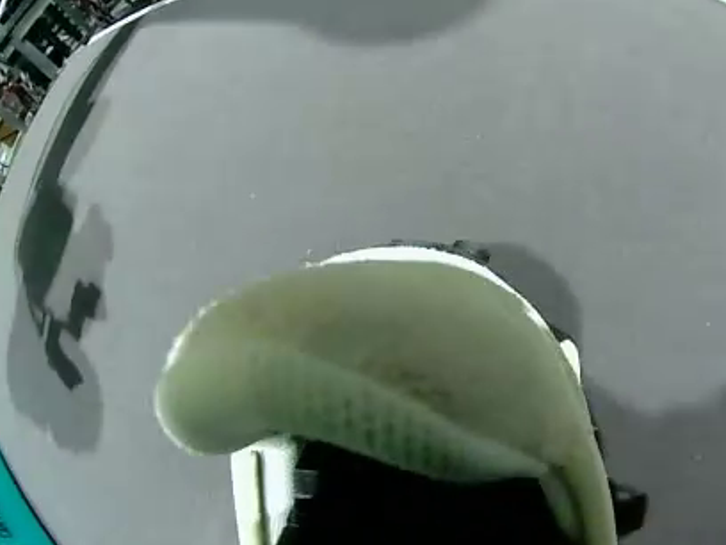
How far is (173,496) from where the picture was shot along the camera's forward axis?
163 mm

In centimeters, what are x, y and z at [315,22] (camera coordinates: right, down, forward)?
(-4.1, -17.6, 22.5)

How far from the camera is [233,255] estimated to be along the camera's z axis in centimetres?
18.5

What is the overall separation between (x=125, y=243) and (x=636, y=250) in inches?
11.52

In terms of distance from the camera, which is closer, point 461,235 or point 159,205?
point 461,235

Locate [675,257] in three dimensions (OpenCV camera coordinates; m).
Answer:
(0.129, -0.006, 0.118)

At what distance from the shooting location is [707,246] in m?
0.113

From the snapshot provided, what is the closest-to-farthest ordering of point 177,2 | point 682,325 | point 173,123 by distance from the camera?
point 682,325 → point 173,123 → point 177,2

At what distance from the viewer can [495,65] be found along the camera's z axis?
0.169 metres

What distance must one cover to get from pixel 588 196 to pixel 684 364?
83 millimetres

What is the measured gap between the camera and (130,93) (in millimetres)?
292

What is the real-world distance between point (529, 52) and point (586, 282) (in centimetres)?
13.1

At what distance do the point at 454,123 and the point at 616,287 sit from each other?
10.5 centimetres

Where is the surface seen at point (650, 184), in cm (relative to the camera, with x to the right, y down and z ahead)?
(12.6, -4.0, 12.8)

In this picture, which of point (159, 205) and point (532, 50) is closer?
point (532, 50)

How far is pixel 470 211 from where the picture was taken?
0.152 metres

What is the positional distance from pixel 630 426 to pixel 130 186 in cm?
32.9

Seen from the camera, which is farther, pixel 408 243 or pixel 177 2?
pixel 177 2

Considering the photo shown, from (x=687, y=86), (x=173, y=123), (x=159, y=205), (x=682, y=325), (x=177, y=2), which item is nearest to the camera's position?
(x=682, y=325)

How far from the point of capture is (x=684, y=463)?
0.095 m

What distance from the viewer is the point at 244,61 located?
23.6cm

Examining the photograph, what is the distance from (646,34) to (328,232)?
226 millimetres

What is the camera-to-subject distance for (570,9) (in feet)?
0.550
